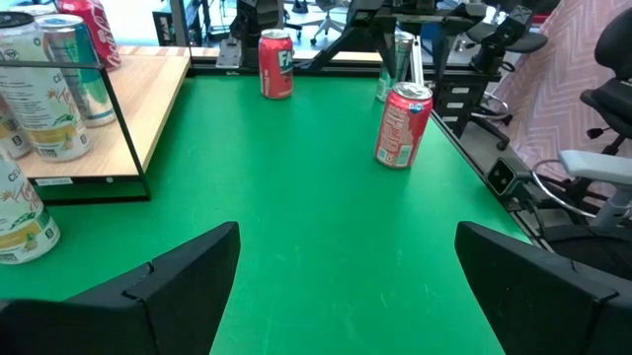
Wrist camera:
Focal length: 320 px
Depth of the spot at [483, 75] from the viewer (inches)? Answer in a sentence.
The camera is separated from the spot at [483, 75] by 32.1 in.

Which of the spot at [233, 35] and the spot at [20, 179] is at the greater distance from the camera? Answer in a sentence.
Comparing how far the spot at [233, 35] and the spot at [20, 179] are from the camera, the farther is the spot at [233, 35].

How far do you reckon the spot at [20, 179] is from the spot at [48, 148] (inches)? Answer in a sentence.
The real-world distance between the spot at [20, 179] and the spot at [48, 148] is approximately 3.4 in.

What's the z-distance of the spot at [543, 106] from the camera (inches)? Answer in a sentence.
The estimated depth of the spot at [543, 106] from the camera is 74.7 in.

What is the depth value of the spot at [48, 148] (inches)? Answer in a sentence.
Looking through the camera, the spot at [48, 148] is about 14.6 in away.

How far is the spot at [126, 266] from me, looking through this camera (inches)? Tell me briefly.
The spot at [126, 266] sits 13.4 in from the camera.

